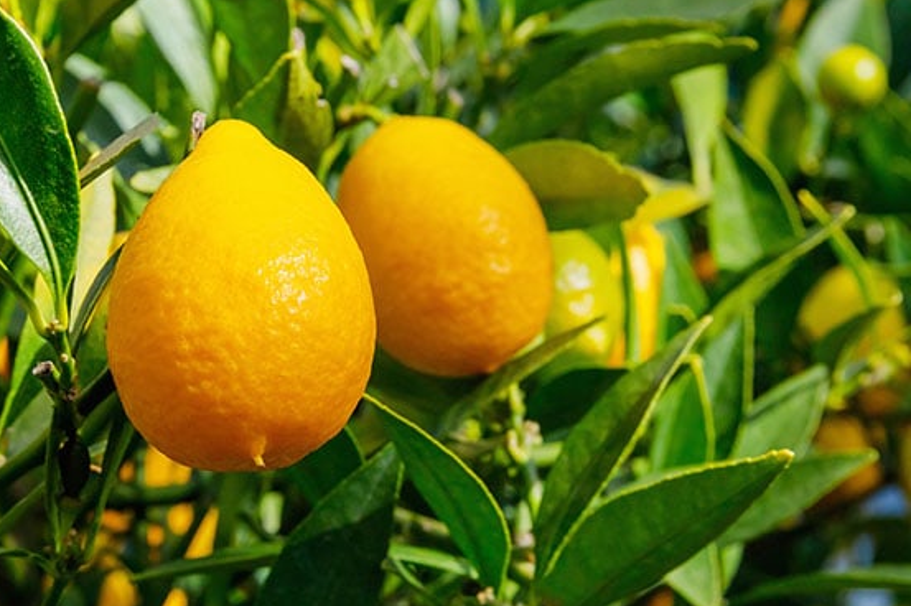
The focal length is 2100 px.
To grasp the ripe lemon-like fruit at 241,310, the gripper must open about 5cm.
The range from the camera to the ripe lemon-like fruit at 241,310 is 38cm.
